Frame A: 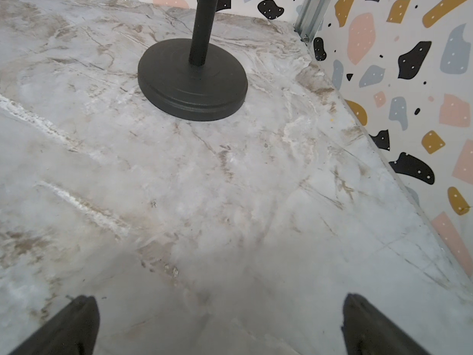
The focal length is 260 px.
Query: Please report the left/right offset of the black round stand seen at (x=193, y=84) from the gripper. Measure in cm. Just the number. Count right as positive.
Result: -2.7
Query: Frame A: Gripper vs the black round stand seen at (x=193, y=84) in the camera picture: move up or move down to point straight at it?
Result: up
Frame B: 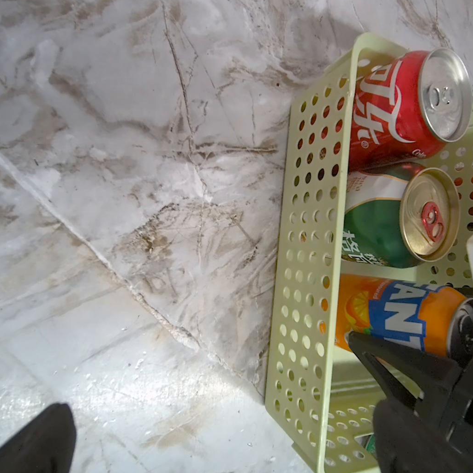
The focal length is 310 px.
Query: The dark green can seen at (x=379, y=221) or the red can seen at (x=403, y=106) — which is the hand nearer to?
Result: dark green can
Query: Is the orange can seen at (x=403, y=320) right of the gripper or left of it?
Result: right
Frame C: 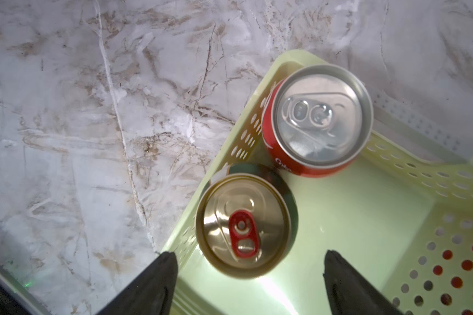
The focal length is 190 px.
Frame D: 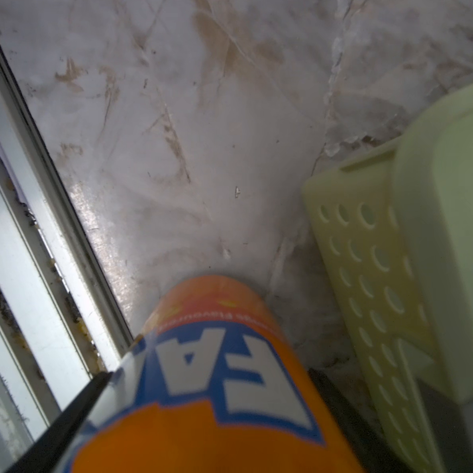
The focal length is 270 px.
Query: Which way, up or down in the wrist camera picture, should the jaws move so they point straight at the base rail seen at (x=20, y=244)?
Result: up
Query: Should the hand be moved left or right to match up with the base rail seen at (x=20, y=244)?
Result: left
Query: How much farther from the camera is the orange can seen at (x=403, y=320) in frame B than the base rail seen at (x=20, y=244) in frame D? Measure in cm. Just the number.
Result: 8.1
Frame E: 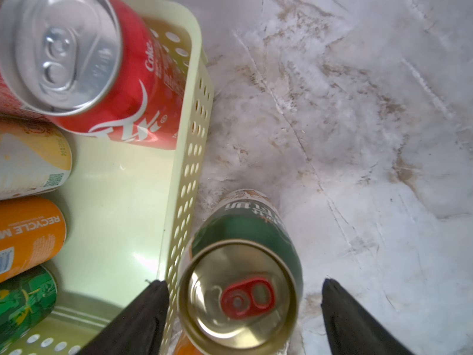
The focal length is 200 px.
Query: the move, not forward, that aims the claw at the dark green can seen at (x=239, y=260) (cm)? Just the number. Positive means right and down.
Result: -0.3, -1.7
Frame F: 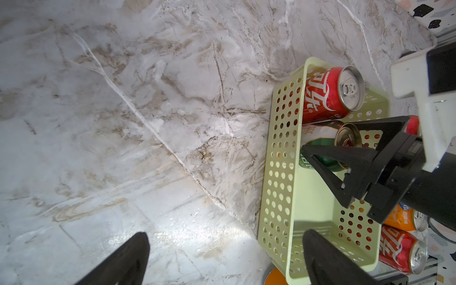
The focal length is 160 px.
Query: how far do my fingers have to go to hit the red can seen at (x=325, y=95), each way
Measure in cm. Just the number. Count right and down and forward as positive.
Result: 12.6, -5.3, 14.5
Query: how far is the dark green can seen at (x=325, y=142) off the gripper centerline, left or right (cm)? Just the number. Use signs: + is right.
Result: 12.7
